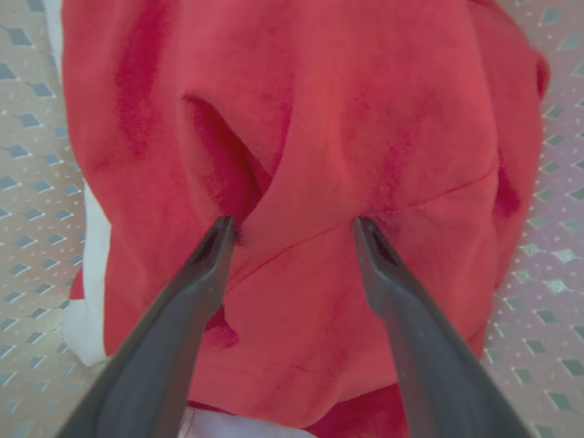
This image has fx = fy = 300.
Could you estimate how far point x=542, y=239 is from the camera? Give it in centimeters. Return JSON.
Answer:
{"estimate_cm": 11.6}
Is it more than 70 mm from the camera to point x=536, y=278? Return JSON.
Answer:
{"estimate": true}
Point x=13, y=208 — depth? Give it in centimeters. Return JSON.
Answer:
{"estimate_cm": 11.3}
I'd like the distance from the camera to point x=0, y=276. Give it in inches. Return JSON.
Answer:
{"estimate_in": 4.6}
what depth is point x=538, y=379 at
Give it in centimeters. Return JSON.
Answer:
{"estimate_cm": 10.6}
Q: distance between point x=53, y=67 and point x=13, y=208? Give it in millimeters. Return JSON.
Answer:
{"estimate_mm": 58}
